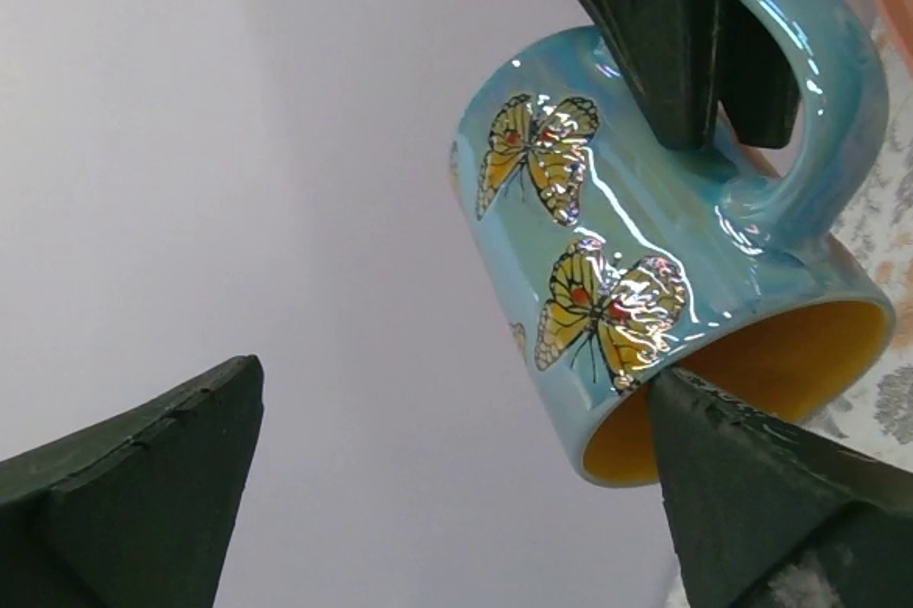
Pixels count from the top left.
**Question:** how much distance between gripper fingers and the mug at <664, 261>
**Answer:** Around 5.3 cm.

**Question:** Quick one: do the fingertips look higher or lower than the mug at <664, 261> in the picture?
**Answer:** Lower.

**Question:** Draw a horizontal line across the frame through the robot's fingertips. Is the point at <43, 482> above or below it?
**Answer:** Below.

